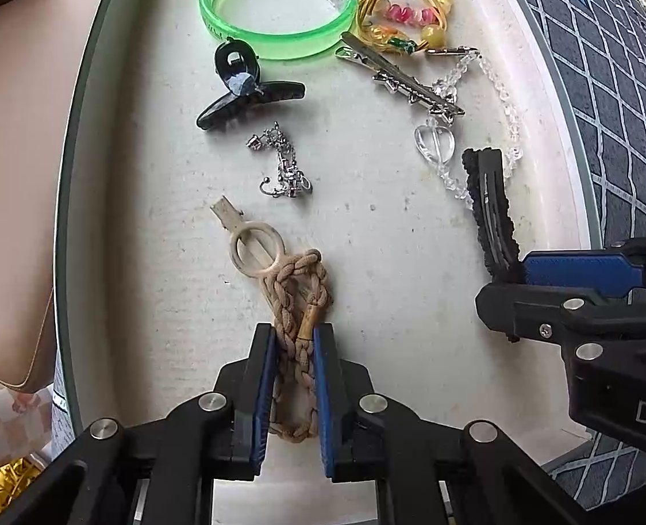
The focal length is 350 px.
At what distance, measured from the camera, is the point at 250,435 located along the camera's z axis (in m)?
0.072

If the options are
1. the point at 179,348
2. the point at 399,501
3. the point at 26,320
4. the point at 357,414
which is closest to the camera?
the point at 399,501

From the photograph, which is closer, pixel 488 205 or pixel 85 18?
pixel 488 205

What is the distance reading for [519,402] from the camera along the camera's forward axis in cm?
14.5

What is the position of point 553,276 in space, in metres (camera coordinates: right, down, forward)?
(0.097, 0.007, 0.126)

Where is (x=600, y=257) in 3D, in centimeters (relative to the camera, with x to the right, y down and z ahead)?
(10.4, 0.0, 10.3)

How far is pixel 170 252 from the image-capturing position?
127mm

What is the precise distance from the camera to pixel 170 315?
12.6cm

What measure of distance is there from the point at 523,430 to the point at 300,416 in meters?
0.115

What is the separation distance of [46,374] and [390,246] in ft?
1.007

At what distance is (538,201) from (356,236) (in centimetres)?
10.0

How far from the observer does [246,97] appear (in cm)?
12.0

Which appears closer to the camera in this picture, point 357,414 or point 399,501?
point 399,501

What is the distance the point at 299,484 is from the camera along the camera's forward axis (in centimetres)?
12.8

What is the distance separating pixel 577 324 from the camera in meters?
0.077

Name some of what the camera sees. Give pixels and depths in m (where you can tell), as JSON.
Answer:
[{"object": "silver clip", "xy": [402, 81], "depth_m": 0.138}, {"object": "tan braided hair tie", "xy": [300, 288]}, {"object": "silver charm", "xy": [284, 173], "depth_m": 0.131}, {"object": "jewelry tray", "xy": [103, 23], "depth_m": 0.101}, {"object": "green bangle", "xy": [276, 6]}, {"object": "cream ring clip", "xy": [250, 242]}]

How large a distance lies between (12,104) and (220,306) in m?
0.345

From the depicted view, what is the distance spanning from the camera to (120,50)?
120mm
